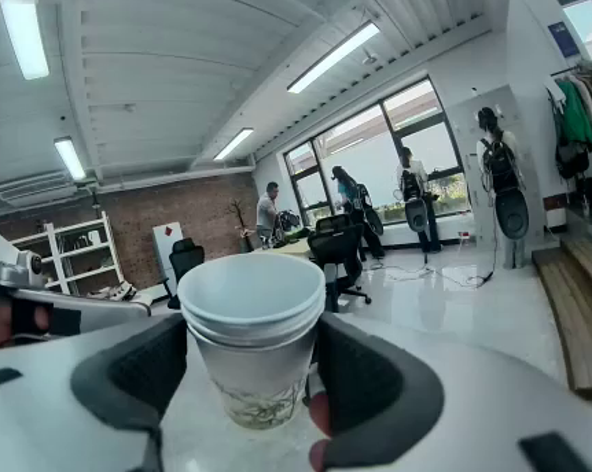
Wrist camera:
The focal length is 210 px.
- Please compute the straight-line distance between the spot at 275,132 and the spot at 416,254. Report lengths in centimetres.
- Approximately 359 centimetres
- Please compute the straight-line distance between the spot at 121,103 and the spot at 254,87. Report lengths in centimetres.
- Approximately 162 centimetres
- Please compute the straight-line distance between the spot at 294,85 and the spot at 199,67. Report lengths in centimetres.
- Approximately 108 centimetres
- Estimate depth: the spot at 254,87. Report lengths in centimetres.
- Approximately 211 centimetres
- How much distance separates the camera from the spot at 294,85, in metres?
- Approximately 2.03 metres
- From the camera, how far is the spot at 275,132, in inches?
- Approximately 166 inches
